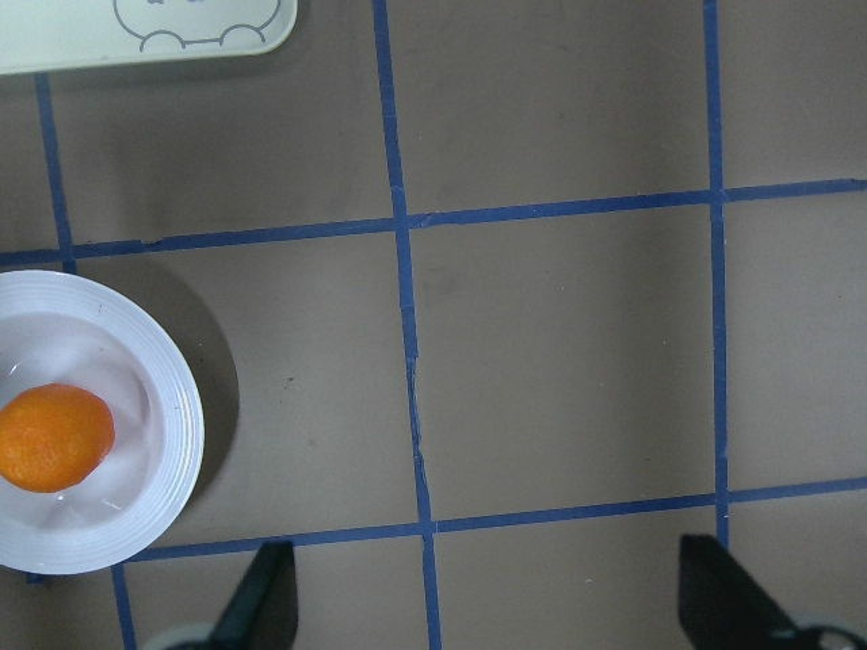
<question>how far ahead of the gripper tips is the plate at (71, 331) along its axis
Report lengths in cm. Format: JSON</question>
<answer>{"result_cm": 29.2}</answer>
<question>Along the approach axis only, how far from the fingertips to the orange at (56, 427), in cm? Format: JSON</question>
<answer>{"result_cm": 24.6}</answer>
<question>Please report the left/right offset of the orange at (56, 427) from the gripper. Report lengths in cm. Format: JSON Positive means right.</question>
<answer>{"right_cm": -26.0}</answer>
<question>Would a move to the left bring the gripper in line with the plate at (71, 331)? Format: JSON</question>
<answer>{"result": true}</answer>
